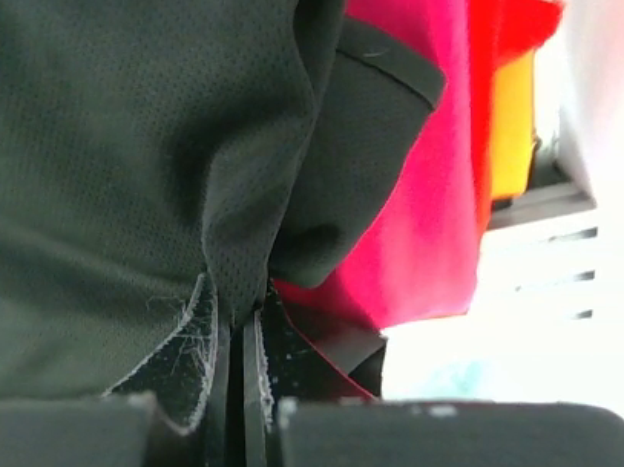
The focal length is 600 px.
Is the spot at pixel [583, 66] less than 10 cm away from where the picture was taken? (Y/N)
N
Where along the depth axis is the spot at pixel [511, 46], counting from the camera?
18.4 cm
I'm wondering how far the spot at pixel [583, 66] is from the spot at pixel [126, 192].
24.3 cm
